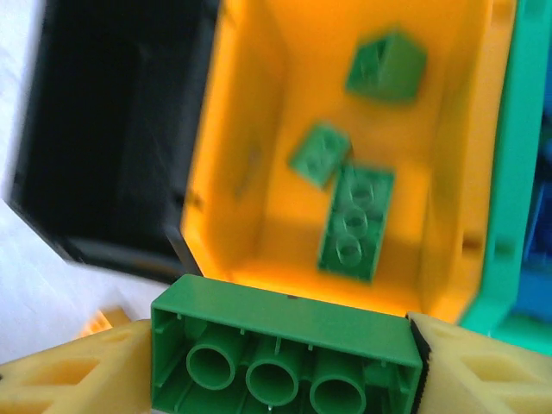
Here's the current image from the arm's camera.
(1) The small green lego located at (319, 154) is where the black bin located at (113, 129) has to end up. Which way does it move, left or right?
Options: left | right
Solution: right
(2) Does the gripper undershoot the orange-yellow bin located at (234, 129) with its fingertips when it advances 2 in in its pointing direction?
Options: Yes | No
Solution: Yes
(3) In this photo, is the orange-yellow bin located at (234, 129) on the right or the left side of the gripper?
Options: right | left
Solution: left
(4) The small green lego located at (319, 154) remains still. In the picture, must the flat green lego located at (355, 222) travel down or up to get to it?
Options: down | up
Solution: up
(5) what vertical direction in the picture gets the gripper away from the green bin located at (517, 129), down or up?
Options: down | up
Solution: down
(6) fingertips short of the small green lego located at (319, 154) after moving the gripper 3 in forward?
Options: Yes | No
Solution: Yes
